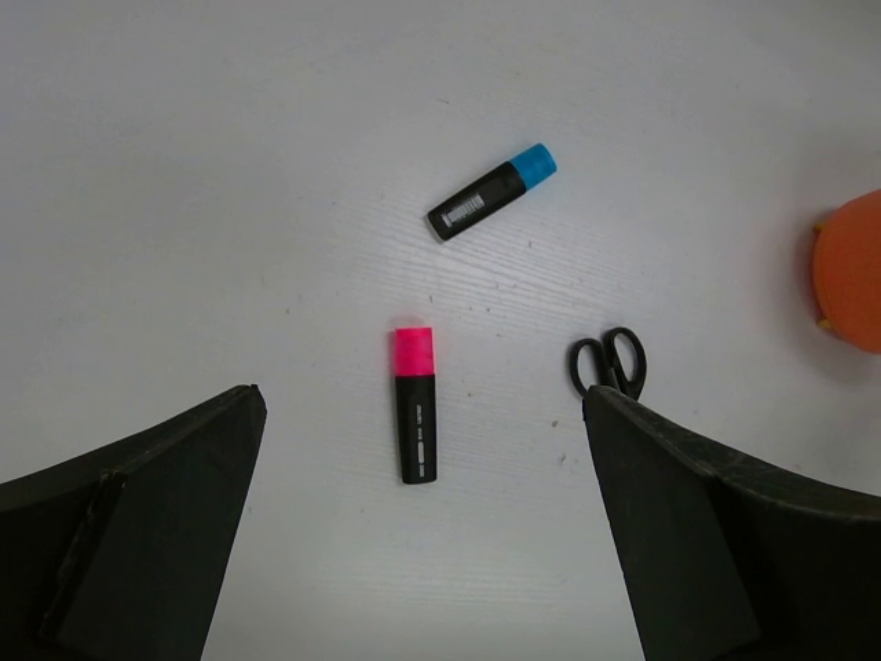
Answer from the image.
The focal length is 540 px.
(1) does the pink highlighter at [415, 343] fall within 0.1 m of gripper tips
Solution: Nope
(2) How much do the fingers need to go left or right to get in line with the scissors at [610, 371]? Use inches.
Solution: 5.2 in to the right
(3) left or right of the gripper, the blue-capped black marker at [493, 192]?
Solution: Right
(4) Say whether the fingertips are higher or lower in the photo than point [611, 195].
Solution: Lower
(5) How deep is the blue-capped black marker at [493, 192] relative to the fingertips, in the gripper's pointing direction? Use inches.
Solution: 9.5 in
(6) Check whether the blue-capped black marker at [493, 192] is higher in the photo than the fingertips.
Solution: Yep
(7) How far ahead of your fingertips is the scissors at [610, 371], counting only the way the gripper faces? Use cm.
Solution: 15.7 cm
